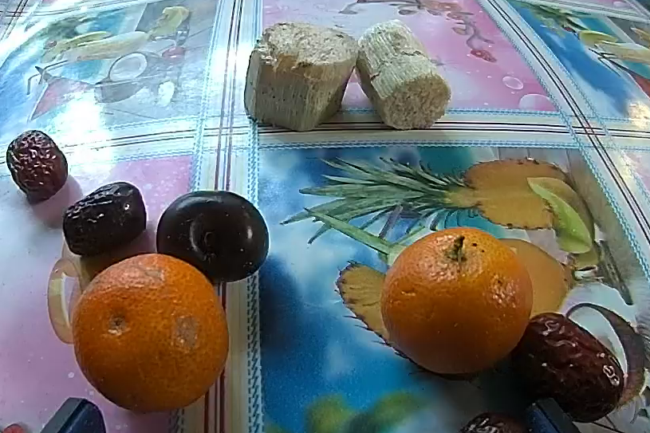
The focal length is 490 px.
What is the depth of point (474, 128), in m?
0.180
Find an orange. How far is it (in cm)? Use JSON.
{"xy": [150, 328], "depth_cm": 9.6}
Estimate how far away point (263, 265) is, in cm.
14.2
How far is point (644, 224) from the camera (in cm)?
15.3
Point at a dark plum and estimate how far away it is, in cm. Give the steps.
Position in the image: (212, 230)
Endpoints: (168, 206), (263, 259)
Apparent size = √((263 - 168)² + (259 - 206)²) = 109 px
Physical size ≈ 2.8 cm
Depth = focal length · physical size / apparent size = 490 · 2.8 / 109 = 12.6 cm
